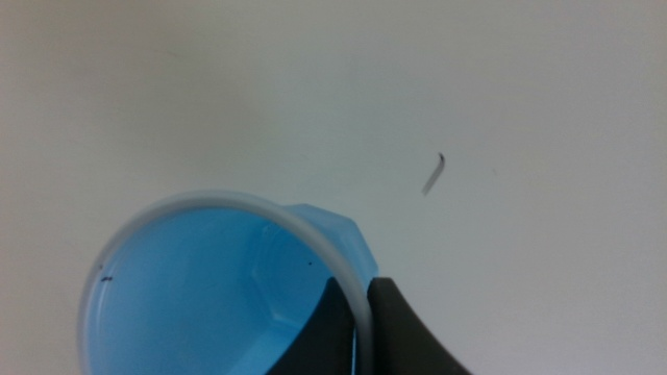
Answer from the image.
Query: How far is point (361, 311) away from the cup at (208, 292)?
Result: 7.6 cm
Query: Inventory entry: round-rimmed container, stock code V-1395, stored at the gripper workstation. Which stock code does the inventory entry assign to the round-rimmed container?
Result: The stock code assigned to the container is V-1395.
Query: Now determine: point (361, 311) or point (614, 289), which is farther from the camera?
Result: point (614, 289)
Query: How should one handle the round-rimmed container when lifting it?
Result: Grip it gently and keep it upright
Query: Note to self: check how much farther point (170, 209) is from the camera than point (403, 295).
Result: 9.9 cm
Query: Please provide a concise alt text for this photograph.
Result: A blue, round-rimmed container is seen beside dark gripper parts above a pale surface.
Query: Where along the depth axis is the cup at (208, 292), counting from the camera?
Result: 16.1 cm
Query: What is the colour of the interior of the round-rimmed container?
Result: Light blue
